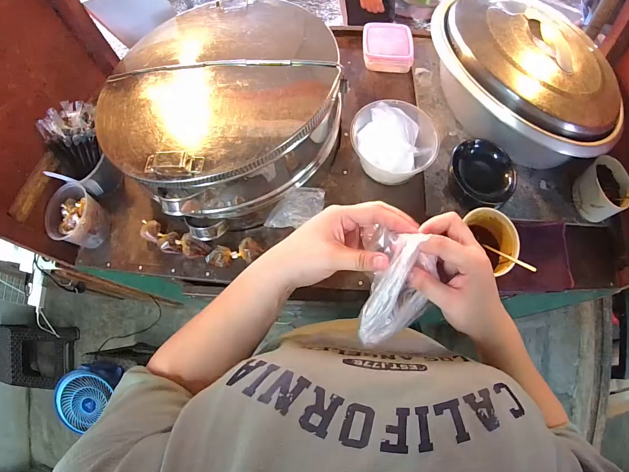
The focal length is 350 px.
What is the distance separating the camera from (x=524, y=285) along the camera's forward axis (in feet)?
1.680

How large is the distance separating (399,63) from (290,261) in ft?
1.815

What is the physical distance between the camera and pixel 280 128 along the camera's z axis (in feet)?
1.375

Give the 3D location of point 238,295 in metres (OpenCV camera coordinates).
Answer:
(-0.075, 0.059, 0.333)

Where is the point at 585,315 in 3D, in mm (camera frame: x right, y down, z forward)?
(831, 240, 793)

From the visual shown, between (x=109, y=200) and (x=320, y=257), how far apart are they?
546 millimetres

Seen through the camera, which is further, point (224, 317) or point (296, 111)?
point (296, 111)

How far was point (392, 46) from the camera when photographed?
64.2 centimetres

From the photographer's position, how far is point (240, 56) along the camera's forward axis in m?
0.466

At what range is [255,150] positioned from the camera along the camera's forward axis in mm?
409

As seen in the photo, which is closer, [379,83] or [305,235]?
[305,235]

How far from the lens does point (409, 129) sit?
53.5cm

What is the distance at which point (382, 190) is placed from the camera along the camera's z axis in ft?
1.966

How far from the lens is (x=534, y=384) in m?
0.293

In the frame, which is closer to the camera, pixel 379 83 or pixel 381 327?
pixel 381 327

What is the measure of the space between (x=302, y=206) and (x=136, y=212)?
0.367 m

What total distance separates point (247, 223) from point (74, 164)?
37.0 centimetres

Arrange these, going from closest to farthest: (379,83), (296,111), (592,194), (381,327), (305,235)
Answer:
(381,327) < (305,235) < (296,111) < (592,194) < (379,83)

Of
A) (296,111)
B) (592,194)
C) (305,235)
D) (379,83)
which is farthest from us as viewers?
(379,83)

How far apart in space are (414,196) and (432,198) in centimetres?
3.4

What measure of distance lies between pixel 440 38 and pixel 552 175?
0.349m

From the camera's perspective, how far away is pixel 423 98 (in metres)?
0.641

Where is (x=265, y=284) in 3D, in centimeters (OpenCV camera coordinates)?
(-4.7, 4.6, 32.4)
